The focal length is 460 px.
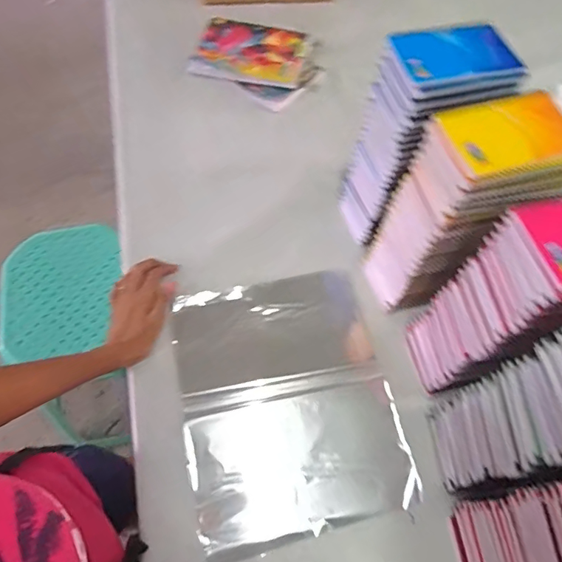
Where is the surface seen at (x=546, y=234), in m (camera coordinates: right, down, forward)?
(0.226, -0.040, 0.394)

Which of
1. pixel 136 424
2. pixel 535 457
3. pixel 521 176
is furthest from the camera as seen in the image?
pixel 136 424

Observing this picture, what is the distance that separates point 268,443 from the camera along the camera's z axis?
1.829 ft

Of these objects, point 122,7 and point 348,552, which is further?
point 122,7

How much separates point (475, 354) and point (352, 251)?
261 millimetres

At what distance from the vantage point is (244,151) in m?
0.76

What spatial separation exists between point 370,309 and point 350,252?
0.10m

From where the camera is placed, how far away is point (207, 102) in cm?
79.6

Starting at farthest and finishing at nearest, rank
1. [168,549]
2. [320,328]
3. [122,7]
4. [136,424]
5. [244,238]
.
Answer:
1. [122,7]
2. [244,238]
3. [320,328]
4. [136,424]
5. [168,549]

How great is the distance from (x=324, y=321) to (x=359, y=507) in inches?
9.03

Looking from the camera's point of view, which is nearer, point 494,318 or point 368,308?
point 494,318

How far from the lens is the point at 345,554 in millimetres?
514

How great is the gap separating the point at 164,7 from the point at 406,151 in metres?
0.65

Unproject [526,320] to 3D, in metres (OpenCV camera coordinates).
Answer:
(0.215, 0.035, 0.405)

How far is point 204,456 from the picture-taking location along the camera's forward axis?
21.37 inches

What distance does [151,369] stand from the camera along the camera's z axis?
1.942 feet

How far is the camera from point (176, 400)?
0.58m

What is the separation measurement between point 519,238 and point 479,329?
104 mm

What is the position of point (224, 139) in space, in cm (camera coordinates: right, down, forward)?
(-9.5, -23.5, 77.1)

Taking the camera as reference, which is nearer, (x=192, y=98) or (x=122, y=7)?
(x=192, y=98)

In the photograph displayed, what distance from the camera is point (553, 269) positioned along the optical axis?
0.38 metres

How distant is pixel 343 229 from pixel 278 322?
7.16 inches

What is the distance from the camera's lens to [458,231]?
0.47 meters
